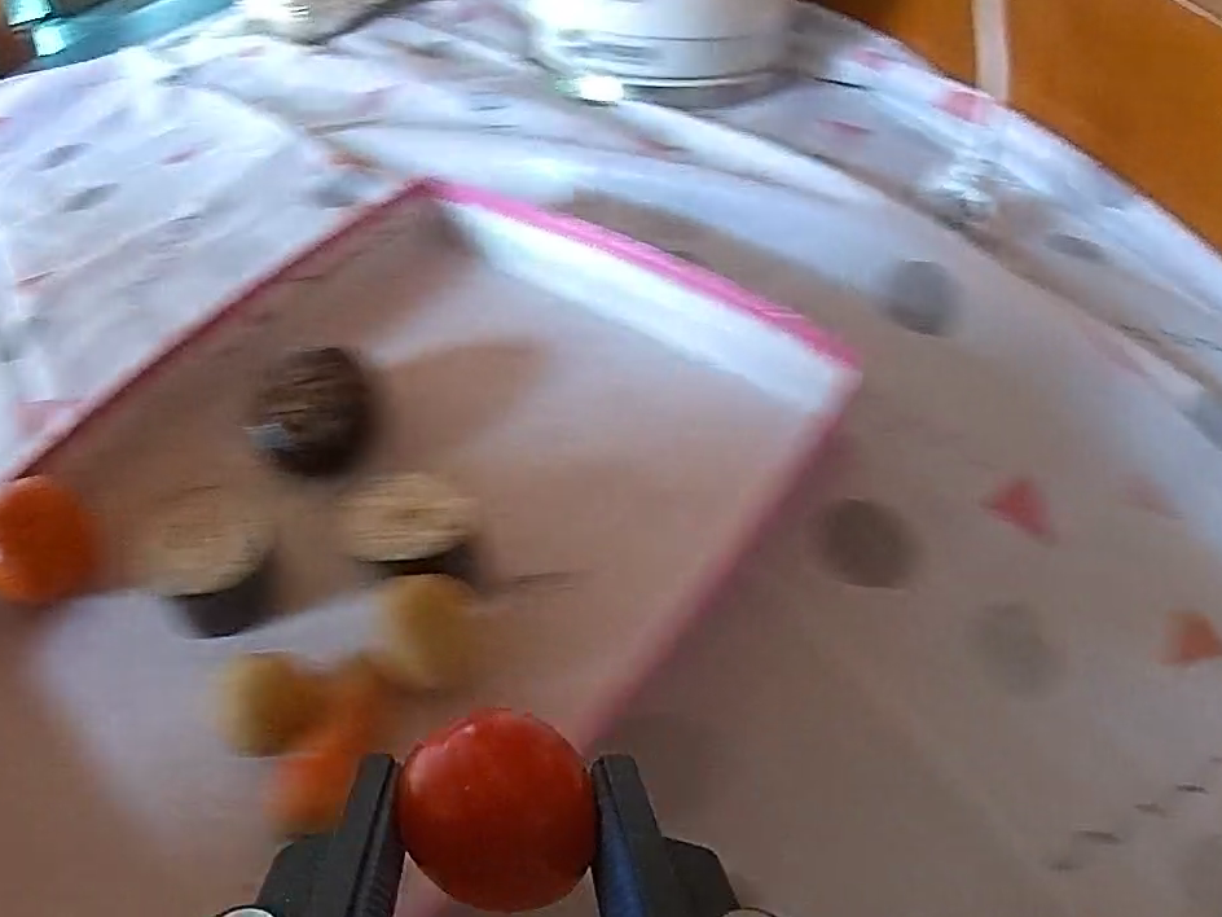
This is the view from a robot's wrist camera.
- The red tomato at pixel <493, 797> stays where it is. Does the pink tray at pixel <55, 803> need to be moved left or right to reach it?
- right
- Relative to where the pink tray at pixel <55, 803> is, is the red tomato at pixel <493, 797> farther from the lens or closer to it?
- closer
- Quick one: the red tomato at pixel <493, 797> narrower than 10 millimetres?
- no
